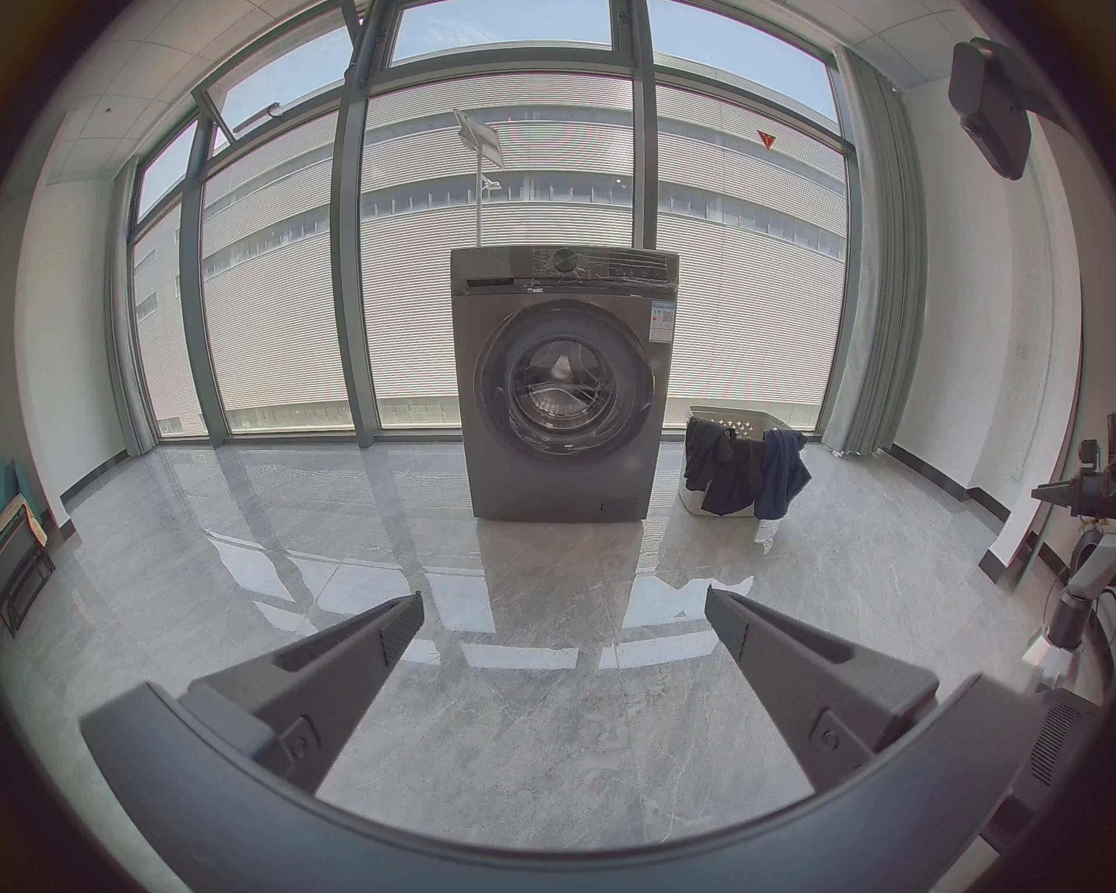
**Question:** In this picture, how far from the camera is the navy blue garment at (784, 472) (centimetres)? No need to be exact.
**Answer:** 85 centimetres

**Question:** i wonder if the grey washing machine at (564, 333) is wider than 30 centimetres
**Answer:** Yep

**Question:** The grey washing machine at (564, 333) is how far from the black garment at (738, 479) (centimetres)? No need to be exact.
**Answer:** 73 centimetres

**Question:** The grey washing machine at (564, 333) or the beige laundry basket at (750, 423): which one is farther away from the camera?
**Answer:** The beige laundry basket

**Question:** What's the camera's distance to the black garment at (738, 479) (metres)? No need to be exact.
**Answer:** 0.91 metres

